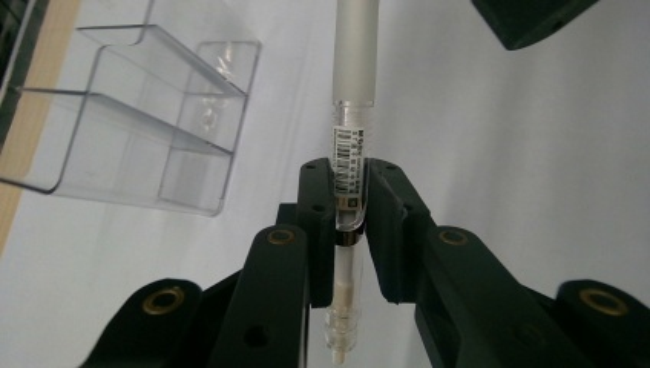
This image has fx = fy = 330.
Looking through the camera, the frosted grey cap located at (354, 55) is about 9.0 centimetres away.
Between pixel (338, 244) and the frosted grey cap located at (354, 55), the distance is 5.7 centimetres.
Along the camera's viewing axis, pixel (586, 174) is 15.5 centimetres out.
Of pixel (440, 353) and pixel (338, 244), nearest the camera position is pixel (440, 353).
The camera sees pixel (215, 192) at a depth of 21.3 centimetres.
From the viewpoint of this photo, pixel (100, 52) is 13.1 centimetres away.
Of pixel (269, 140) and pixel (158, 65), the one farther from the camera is pixel (269, 140).
